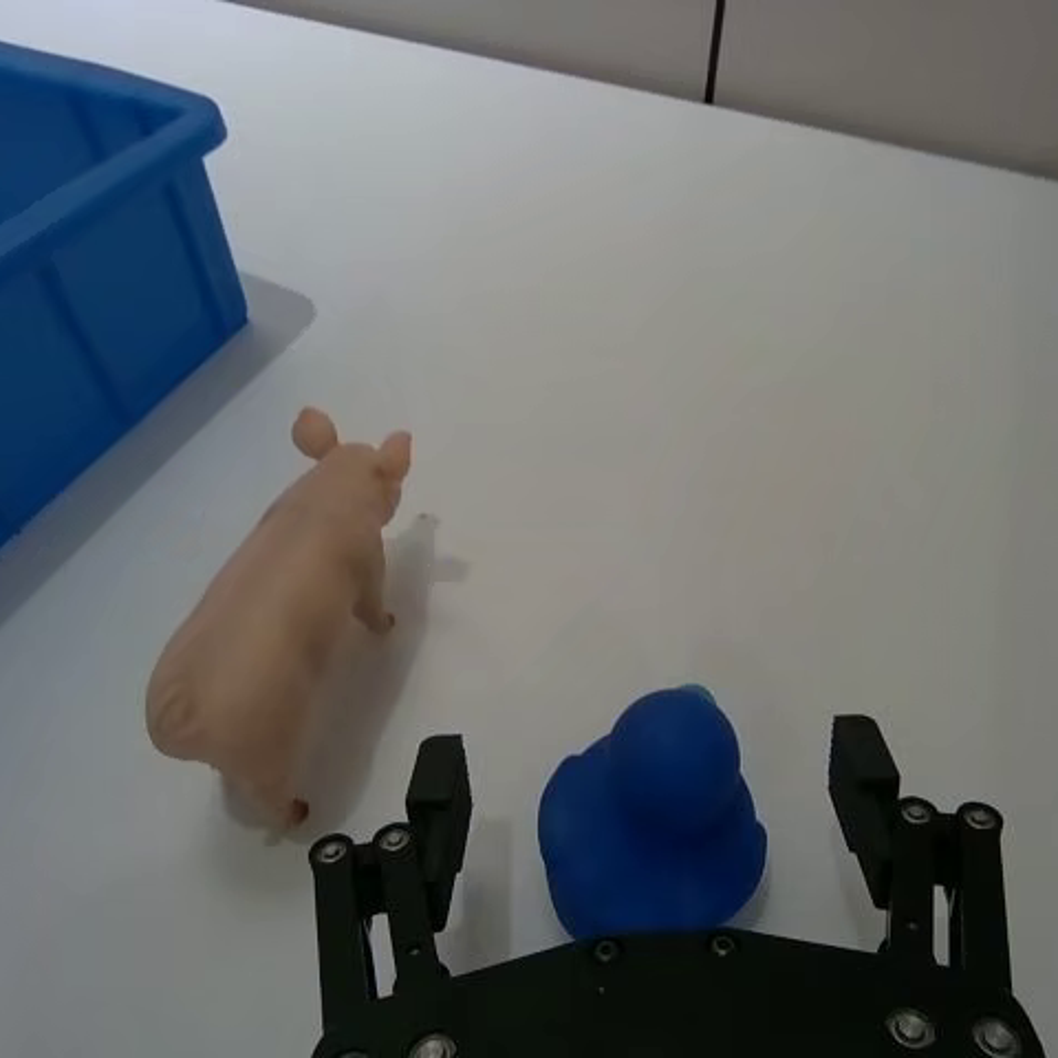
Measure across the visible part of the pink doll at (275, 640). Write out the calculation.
Actual span ≈ 7.9 cm
Edges: (217, 770), (365, 443)
Span in pixels = √((365 − 217)² + (770 − 443)²) = 359 px
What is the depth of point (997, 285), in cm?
33.9
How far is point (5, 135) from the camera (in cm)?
28.2
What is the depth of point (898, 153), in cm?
40.5
